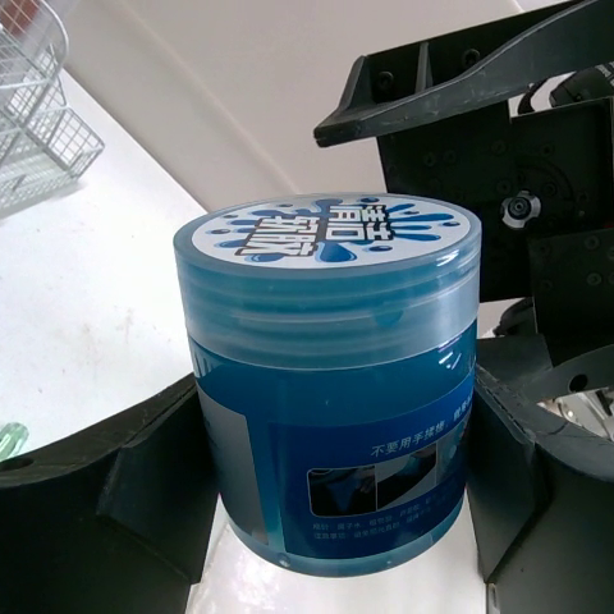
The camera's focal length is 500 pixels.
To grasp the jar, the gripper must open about 2 inches.
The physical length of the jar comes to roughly 4 inches.
